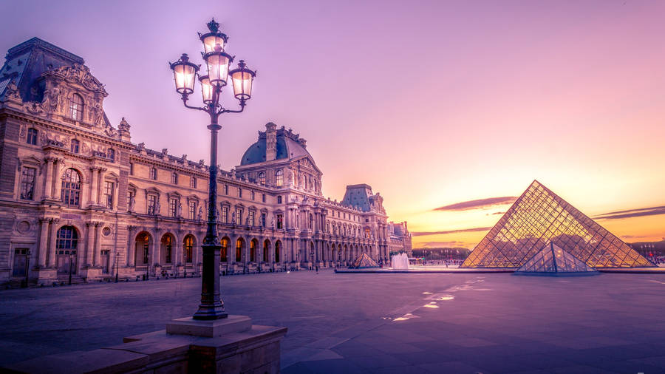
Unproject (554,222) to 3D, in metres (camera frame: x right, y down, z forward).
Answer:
(24.02, 3.80, 41.44)

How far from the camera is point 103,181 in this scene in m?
32.8

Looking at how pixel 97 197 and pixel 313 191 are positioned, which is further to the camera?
pixel 313 191

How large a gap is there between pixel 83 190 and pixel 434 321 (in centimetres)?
3165

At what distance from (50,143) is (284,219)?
36286mm

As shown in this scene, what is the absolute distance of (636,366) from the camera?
5488 millimetres

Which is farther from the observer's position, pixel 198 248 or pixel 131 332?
pixel 198 248

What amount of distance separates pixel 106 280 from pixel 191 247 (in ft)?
40.8

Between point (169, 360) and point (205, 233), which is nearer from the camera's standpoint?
point (169, 360)

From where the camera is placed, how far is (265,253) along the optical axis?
57.1 meters

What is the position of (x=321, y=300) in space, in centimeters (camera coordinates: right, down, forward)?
(-43, 451, 1523)

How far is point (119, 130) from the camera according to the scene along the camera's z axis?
34.9m

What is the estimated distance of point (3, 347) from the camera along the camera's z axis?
7.35 metres

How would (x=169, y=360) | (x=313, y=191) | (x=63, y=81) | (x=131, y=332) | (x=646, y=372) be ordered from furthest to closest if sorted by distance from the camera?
(x=313, y=191)
(x=63, y=81)
(x=131, y=332)
(x=646, y=372)
(x=169, y=360)

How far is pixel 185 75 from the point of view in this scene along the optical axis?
23.7 ft

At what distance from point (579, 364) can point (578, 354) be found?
627mm

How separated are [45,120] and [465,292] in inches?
1233

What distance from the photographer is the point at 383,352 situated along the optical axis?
6.64m

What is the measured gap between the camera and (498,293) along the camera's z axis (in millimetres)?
15977

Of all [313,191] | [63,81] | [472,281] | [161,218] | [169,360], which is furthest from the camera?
[313,191]

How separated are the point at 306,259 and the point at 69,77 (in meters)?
41.2

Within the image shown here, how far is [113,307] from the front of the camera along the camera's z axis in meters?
14.0

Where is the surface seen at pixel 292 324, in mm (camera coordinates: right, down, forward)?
(-1039, 3536, 9883)
